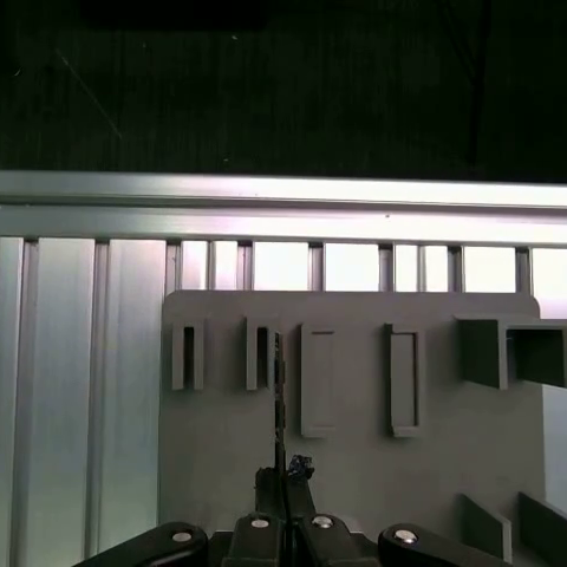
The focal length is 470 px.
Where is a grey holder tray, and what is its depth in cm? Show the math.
Pixel: (414, 392)
Edge pixels: (159, 424), (542, 430)
Span in pixels = √((542 − 159)² + (430 − 424)²) = 383 px
Physical span ≈ 20.8 cm
Distance = focal length × physical span / span in pixels = 470 × 20.8 / 383 = 25.5 cm
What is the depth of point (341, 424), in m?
0.249
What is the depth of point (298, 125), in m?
1.092
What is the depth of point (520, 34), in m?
1.120
